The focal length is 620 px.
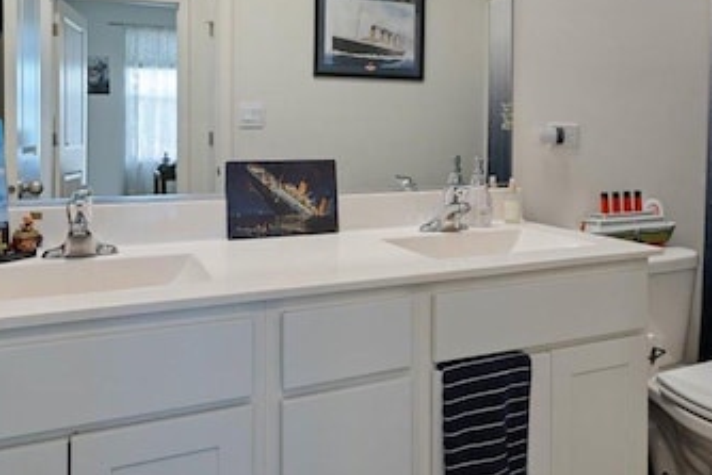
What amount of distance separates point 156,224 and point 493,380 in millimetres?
868

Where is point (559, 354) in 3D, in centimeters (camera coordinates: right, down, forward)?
(46, 26, 143)

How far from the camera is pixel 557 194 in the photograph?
2022 mm

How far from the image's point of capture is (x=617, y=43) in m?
2.04

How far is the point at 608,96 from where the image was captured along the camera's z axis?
6.75ft

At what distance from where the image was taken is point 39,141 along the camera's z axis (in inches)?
57.3

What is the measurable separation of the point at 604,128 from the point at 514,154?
0.38 metres

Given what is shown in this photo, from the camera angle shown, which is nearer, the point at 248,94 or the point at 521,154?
the point at 248,94

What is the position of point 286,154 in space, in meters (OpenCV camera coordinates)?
(-0.18, -0.23, 1.66)

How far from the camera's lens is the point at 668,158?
7.25ft

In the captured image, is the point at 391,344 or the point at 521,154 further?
the point at 521,154

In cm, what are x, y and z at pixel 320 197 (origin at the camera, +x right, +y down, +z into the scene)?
(-9, -12, 169)

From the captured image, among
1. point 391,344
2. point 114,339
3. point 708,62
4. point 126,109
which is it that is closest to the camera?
point 114,339

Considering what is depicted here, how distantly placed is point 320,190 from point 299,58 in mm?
368

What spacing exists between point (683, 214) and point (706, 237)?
0.50ft

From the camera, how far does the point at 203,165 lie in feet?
5.20

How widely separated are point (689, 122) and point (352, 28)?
136 cm

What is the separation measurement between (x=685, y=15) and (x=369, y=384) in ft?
6.07

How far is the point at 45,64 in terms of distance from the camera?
1456mm

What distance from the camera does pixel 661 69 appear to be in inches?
84.5

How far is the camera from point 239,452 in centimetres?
114

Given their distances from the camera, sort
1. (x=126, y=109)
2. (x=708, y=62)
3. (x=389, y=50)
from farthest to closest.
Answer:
1. (x=708, y=62)
2. (x=389, y=50)
3. (x=126, y=109)

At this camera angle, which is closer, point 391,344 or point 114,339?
point 114,339
